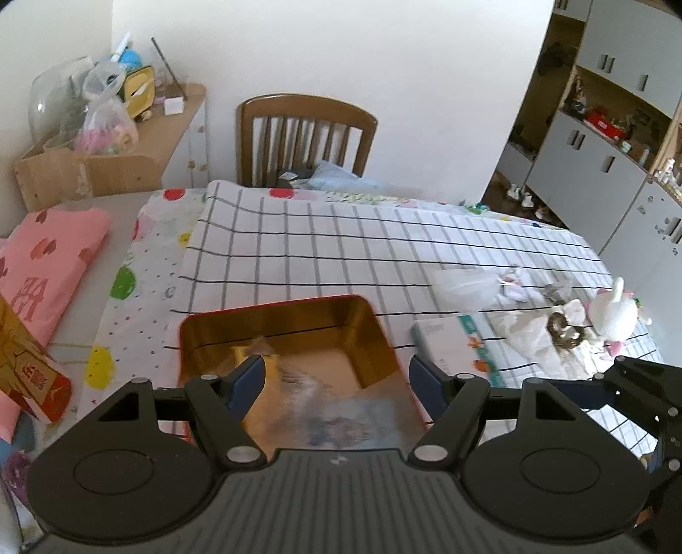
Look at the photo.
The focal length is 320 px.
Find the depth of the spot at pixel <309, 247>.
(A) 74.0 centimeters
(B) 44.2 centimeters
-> (B)
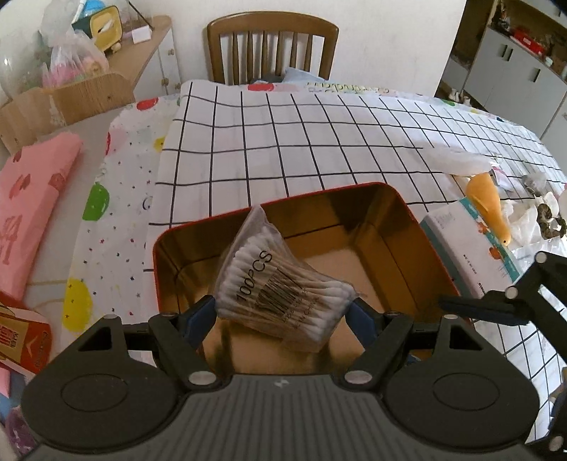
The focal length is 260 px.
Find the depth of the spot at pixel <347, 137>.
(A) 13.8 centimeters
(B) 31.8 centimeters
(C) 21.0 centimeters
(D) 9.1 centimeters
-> (B)
